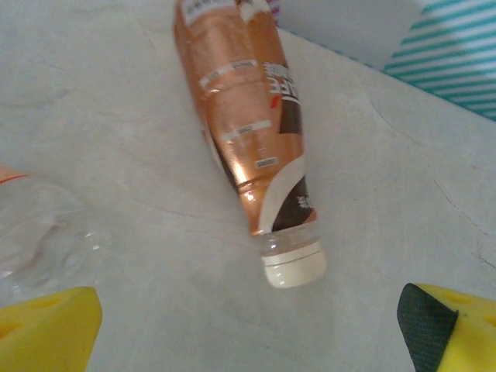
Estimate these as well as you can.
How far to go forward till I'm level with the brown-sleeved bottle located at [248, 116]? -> approx. 0.078 metres
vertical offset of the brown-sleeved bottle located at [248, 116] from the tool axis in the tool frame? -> up by 0.038 metres
